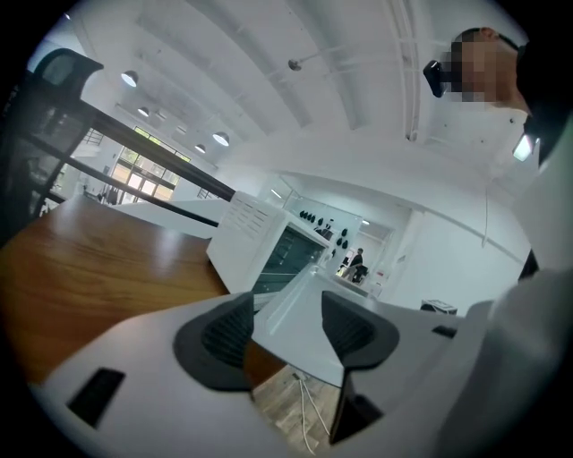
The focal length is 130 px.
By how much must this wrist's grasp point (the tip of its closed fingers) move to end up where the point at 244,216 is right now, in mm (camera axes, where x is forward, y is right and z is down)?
(249, -122, -82)

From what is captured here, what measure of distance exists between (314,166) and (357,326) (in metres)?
2.910

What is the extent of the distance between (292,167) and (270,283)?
297.0 cm

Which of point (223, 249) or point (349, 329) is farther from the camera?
point (223, 249)

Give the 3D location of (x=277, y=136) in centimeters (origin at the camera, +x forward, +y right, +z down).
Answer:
(371.9, -26.8, -280.2)

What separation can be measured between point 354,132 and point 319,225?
2.781m

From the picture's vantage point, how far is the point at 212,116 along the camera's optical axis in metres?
3.533

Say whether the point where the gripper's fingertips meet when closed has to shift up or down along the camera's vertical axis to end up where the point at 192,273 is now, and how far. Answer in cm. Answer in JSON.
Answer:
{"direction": "down", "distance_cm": 7.7}

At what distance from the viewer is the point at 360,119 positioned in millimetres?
2158

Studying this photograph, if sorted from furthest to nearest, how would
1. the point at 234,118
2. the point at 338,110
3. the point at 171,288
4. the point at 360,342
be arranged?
the point at 234,118 > the point at 338,110 > the point at 171,288 > the point at 360,342

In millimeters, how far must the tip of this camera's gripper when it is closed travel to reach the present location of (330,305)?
35

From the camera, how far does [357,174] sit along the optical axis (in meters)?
2.048

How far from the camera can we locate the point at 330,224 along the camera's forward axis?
13.283 ft

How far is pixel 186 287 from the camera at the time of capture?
0.847 feet

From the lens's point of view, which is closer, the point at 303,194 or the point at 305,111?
the point at 305,111

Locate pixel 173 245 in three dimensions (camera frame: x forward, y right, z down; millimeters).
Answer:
(372, -380, 64)

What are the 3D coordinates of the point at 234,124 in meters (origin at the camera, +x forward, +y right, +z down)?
(3.835, -1.815, -3.529)

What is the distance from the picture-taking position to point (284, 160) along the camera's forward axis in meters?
3.205

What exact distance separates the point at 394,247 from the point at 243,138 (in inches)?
238.41

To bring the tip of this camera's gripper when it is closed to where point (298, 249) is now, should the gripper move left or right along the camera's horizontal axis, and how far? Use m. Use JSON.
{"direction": "right", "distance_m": 0.048}

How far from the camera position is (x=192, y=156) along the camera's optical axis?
4.767 metres

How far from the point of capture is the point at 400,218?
278.8 cm

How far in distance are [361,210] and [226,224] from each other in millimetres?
3853

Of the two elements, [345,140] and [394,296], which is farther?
[345,140]

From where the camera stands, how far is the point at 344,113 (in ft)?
6.788

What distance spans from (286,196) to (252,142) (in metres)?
2.394

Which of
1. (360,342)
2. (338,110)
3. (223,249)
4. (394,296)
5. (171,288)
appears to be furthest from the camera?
(338,110)
